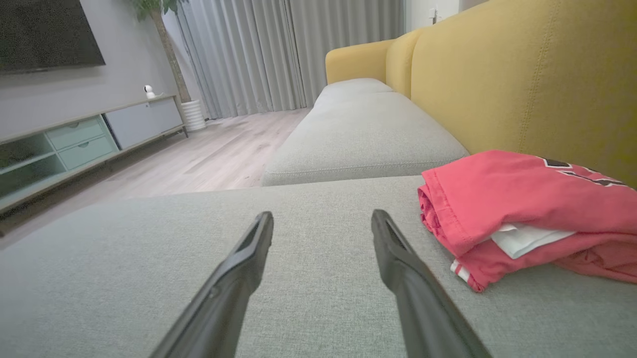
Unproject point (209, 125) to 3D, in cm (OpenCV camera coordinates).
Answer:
(-154.9, -103.2, 344.3)

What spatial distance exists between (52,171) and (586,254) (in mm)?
2556

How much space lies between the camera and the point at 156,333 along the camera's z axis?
0.215 meters

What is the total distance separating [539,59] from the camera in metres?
0.421

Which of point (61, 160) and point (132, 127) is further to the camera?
point (132, 127)

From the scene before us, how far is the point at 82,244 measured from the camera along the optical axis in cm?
36.8

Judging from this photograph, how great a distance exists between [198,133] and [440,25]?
9.500 ft

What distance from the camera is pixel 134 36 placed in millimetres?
2609

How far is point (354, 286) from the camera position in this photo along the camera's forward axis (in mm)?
227

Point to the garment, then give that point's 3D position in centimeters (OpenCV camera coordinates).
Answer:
(523,208), at (17.1, 0.8, 20.0)

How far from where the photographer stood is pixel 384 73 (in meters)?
2.447

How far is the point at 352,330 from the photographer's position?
0.194 metres

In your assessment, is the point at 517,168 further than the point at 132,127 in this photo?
No

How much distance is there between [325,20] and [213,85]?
1.856 metres

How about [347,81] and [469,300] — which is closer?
[469,300]

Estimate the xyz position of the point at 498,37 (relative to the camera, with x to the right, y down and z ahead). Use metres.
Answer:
(0.392, -0.352, 0.514)

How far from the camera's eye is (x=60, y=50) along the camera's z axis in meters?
1.797

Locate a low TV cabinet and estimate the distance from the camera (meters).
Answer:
(74,144), 1.710 meters

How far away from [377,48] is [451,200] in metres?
2.643
